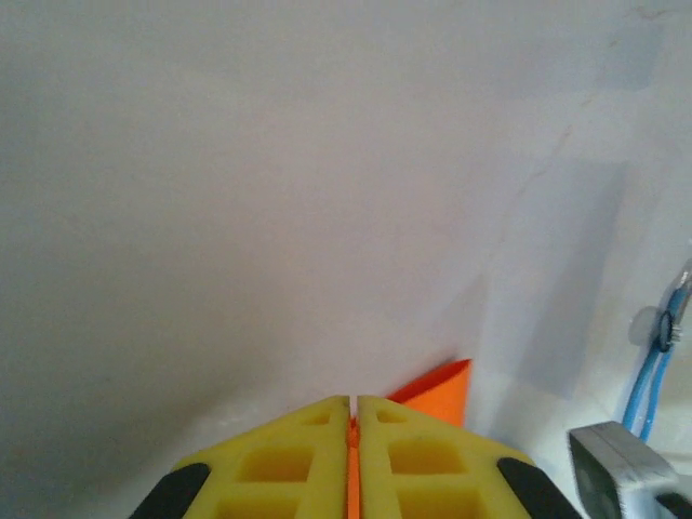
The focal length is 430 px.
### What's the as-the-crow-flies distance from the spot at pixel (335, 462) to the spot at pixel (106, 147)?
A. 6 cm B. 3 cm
A.

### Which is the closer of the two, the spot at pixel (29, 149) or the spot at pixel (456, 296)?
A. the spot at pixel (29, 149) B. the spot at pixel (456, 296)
A.

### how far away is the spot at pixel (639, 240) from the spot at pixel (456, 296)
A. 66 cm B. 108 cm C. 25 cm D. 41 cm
C.

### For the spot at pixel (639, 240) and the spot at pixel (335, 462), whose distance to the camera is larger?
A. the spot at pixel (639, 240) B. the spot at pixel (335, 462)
A.

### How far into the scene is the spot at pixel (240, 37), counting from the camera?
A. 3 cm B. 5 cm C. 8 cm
C.

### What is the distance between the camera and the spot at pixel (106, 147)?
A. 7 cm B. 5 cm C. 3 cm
A.

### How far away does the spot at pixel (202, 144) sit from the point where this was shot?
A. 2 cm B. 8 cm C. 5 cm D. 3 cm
B.

